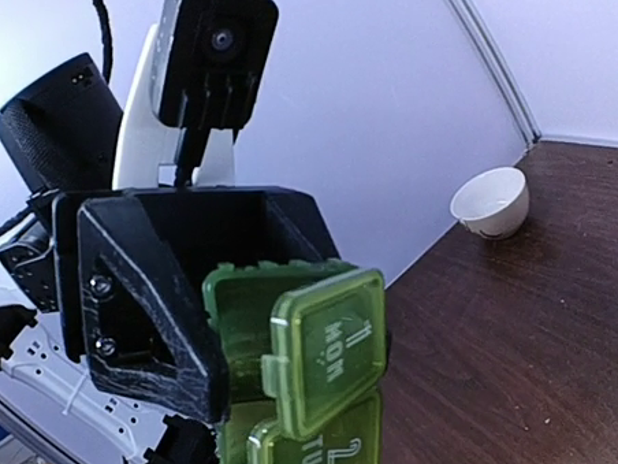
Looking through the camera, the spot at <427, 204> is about 777 millimeters away.
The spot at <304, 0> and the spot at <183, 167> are 574 millimeters apart.
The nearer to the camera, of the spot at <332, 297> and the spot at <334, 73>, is the spot at <332, 297>.
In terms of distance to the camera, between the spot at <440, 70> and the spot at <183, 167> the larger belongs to the spot at <440, 70>.
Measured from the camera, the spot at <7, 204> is 560 millimeters away.
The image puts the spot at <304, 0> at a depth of 642 millimeters.
